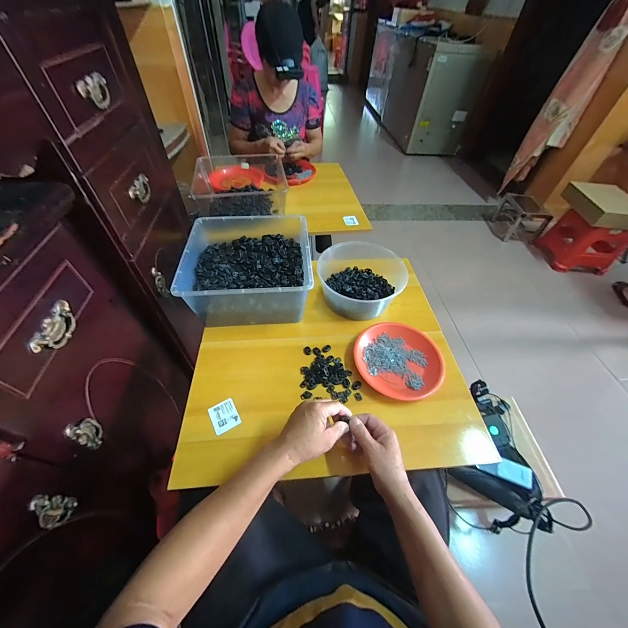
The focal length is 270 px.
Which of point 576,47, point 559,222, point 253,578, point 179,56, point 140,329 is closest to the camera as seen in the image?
point 253,578

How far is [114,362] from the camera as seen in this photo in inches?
22.34

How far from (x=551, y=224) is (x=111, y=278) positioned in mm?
2562

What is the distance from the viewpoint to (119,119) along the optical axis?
54.6 centimetres

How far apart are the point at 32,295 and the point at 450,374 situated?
2.437 feet

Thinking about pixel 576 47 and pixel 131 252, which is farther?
pixel 576 47

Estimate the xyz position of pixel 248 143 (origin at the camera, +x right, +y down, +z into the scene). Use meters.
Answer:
(-0.314, -0.823, 1.304)

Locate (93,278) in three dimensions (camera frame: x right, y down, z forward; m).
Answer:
(-0.409, -0.065, 0.501)

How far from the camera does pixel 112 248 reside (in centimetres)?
53.3

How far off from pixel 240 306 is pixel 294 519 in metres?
0.45

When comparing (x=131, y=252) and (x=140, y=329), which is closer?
(x=131, y=252)

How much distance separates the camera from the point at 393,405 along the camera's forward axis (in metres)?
0.56

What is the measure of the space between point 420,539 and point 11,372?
0.59 meters

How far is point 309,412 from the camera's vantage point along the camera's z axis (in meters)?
0.42

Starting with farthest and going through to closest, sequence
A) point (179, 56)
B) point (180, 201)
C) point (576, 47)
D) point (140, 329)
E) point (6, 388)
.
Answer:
point (576, 47) > point (179, 56) > point (180, 201) > point (140, 329) > point (6, 388)

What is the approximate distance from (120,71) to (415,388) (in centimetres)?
90.1

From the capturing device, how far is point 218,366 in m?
0.60

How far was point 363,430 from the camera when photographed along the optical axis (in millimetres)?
451

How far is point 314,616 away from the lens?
327 millimetres

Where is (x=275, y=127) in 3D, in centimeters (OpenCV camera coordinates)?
(-18.0, -87.8, 126.9)

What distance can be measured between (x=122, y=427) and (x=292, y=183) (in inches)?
45.12

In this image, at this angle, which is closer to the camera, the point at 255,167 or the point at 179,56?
the point at 255,167

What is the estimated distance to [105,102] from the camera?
492mm
